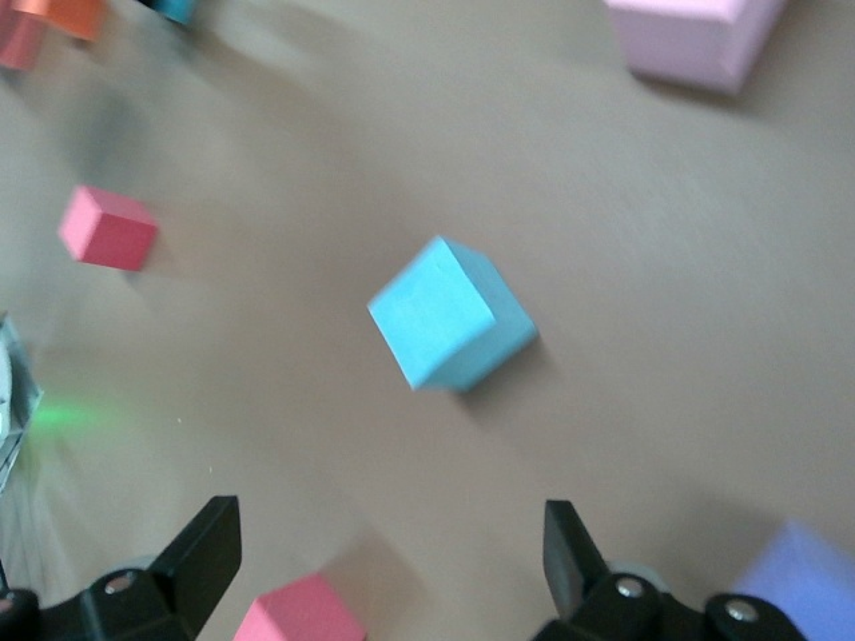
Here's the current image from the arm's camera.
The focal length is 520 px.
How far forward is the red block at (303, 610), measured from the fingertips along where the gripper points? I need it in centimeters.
Approximately 16.1 cm.
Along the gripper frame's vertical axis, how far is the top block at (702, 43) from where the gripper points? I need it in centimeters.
18.3 cm up.
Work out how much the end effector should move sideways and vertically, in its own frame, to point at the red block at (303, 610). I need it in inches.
2.8 in left, 6.0 in down.
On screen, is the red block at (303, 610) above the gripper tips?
No.
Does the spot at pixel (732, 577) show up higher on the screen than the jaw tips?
No.
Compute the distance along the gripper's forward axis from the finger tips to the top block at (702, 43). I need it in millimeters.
Approximately 102 mm.
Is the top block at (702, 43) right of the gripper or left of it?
Right.
